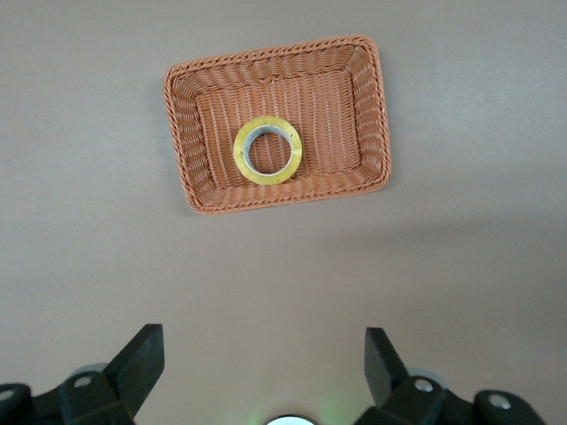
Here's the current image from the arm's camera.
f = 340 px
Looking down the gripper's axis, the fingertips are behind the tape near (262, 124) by 40.6 centimetres.
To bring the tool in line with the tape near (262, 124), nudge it left.
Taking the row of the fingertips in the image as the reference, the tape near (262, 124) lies above it.
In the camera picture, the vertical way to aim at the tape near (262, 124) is up.
